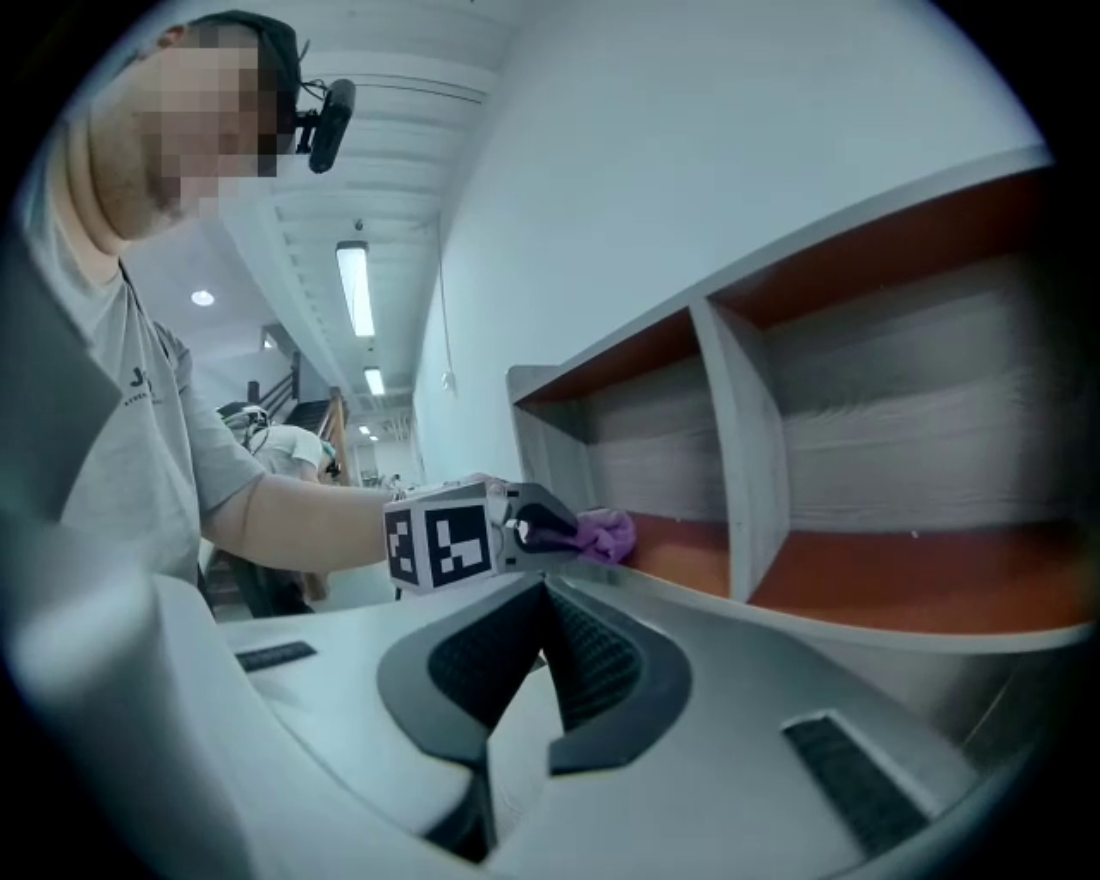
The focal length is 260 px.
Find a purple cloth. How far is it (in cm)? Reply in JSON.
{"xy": [605, 537], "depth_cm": 27.5}
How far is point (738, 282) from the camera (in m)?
0.12
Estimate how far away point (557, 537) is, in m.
0.28
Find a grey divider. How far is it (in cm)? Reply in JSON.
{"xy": [746, 413], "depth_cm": 14.8}
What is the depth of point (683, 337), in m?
0.21
